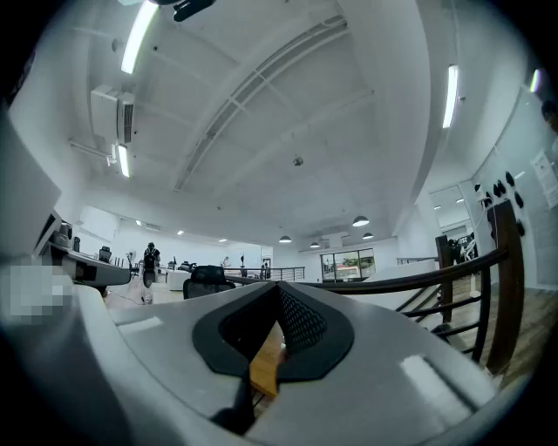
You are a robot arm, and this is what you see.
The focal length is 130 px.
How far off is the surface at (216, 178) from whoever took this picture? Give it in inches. Maybe 131.0 in.
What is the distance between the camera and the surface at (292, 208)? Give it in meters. 4.605 m, roughly.
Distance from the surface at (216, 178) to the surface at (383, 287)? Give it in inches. It's about 152.9 in.
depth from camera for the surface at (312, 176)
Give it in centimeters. Somewhere near 332.2 cm.
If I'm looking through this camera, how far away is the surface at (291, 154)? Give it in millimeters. Depth: 2769 mm.
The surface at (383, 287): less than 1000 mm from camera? Yes.
